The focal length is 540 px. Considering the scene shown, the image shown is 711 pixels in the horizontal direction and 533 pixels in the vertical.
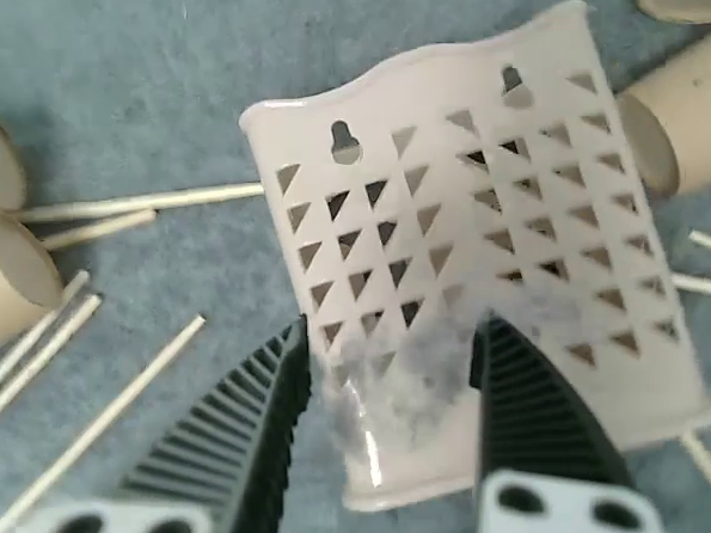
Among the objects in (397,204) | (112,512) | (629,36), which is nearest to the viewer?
(112,512)

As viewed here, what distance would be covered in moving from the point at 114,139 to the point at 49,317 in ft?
0.29

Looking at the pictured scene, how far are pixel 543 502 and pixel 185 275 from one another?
0.690 feet

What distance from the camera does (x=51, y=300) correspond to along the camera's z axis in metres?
0.24

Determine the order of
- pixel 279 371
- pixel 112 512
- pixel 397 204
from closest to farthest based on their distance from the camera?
pixel 112 512 < pixel 279 371 < pixel 397 204

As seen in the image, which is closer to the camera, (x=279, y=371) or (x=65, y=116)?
(x=279, y=371)

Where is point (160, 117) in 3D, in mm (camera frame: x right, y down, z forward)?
(-92, -70, 255)

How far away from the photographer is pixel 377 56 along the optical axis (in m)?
0.25

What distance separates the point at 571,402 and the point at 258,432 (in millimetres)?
55

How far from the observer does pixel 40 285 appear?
0.24m

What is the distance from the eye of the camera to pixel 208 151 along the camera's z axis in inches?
10.02

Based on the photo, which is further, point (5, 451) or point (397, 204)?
point (5, 451)

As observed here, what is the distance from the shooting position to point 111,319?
0.837 feet

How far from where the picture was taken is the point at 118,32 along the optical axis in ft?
0.84

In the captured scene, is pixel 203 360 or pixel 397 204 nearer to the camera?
pixel 397 204

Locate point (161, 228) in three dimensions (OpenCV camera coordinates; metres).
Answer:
(-0.091, -0.018, 0.256)

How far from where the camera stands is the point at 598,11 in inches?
9.54

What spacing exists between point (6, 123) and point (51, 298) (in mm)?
90

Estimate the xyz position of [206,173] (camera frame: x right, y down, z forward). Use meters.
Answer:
(-0.070, -0.044, 0.254)

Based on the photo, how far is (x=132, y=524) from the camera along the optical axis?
0.239 ft

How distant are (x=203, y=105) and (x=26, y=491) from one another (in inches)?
8.02

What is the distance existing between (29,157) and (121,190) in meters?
0.05

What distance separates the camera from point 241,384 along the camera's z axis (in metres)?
0.11
